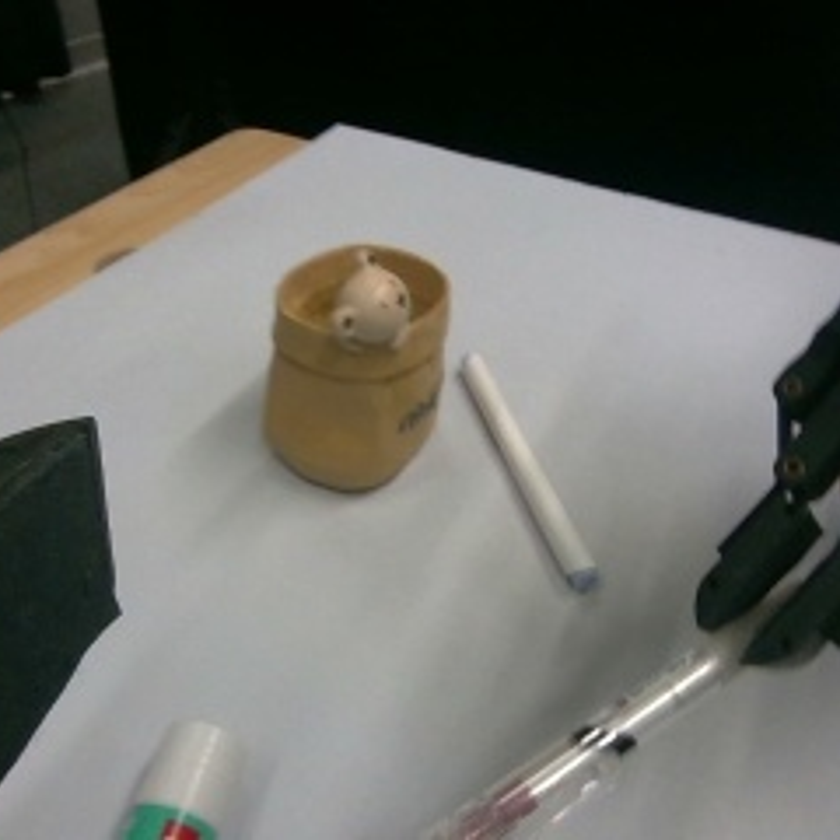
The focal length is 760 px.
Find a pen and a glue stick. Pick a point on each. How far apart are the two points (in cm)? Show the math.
Pen: at (596, 743), depth ≈ 18.0 cm
Glue stick: at (180, 789), depth ≈ 20.7 cm
Gap in the image plane ≈ 11.0 cm
Depth gap = 20.7 − 18.0 = 2.7 cm
Total distance = √(gap in the image plane² + depth gap²) = √(11.0² + 2.7²) = 11.3 cm
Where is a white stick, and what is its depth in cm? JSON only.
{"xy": [526, 474], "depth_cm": 33.2}
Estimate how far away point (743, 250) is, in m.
0.523
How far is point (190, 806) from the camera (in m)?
0.206
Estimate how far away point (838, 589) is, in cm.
17.9
